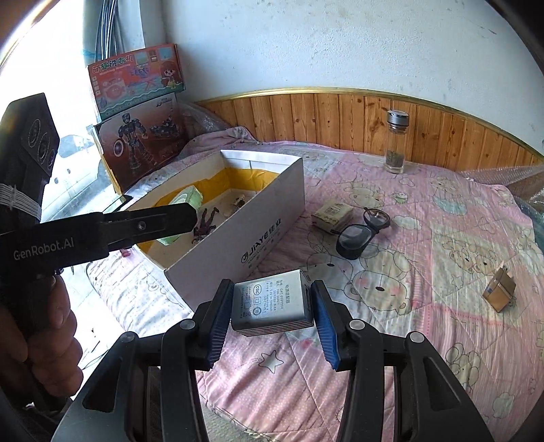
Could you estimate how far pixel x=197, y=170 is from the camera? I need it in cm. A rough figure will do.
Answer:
Depth: 44 centimetres.
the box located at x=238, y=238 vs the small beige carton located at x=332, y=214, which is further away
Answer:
The small beige carton, I'd say.
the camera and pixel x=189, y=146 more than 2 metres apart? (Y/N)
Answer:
N.
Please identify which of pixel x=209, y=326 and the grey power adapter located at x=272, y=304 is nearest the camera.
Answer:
That would be pixel x=209, y=326.
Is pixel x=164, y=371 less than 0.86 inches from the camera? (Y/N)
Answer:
N.
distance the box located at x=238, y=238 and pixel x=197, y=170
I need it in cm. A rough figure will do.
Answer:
About 25 centimetres, straight-line.
